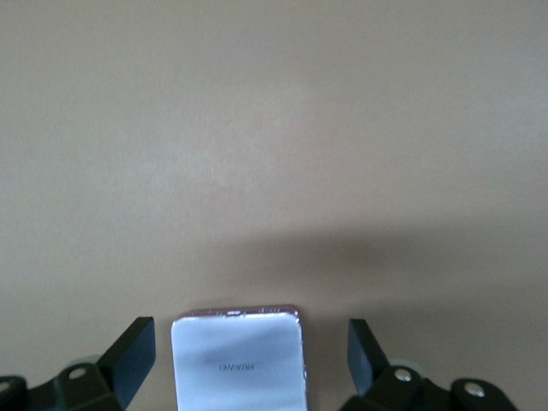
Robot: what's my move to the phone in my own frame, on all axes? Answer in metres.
0.010 metres to the left, 0.028 metres down, 0.020 metres forward.
